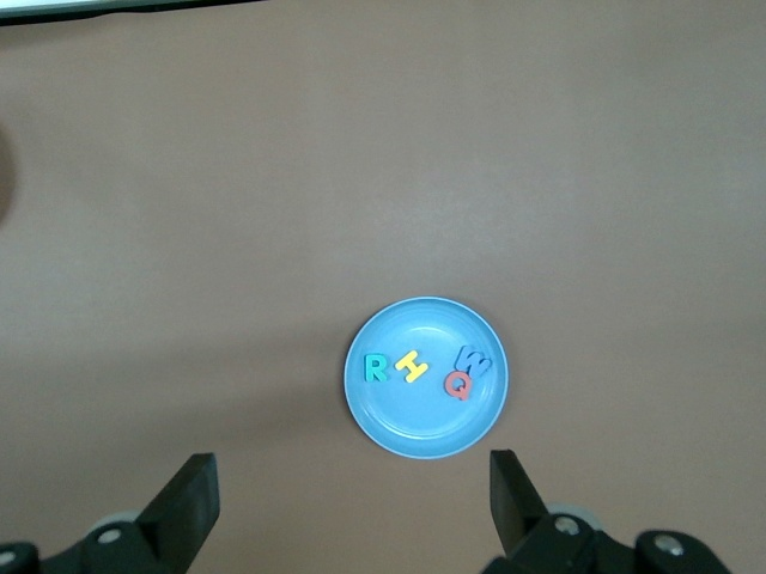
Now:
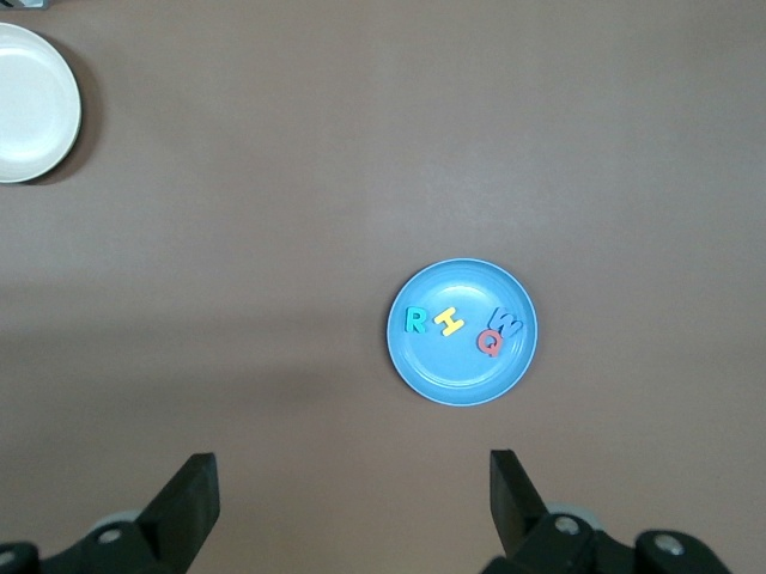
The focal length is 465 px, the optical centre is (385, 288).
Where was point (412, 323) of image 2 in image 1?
[371, 372]
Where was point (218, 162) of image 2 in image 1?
[145, 215]
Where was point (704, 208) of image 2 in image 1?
[669, 221]
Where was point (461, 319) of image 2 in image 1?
[424, 363]
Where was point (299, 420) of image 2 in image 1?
[258, 490]
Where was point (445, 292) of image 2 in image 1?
[405, 334]
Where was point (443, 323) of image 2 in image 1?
[405, 369]
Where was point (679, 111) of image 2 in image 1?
[631, 122]
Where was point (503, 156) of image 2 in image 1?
[452, 183]
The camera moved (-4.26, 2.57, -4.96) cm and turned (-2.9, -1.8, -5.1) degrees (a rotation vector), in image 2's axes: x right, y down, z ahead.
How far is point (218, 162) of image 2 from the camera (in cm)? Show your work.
Match in image 1: (145, 215)
Lens distortion: small
With the camera's turn undone = (145, 215) rotated by (2.9, 1.8, 5.1) degrees = (169, 172)
Disparity in x = 169 - 218 = -49 px
Pixels from centre = 169 - 385 = -216 px
Depth = (focal length * move right - pixels from centre * move ahead) / disparity = (465 * (-4.26) - (-216) * (-4.96)) / (-49) = (-1980.9 - 1071.36) / (-49) = -3052.26 / (-49) = 62.3 cm
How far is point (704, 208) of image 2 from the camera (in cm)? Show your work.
Match in image 1: (669, 221)
Lens distortion: small
With the camera's turn undone = (669, 221) rotated by (2.9, 1.8, 5.1) degrees = (698, 222)
Disparity in y = 222 - 208 = 14 px
Pixels from centre = 222 - 288 = -66 px
Depth = (focal length * move down - pixels from centre * move ahead) / disparity = (465 * 2.57 - (-66) * (-4.96)) / 14 = (1195.05 - 327.36) / 14 = 867.69 / 14 = 62.0 cm
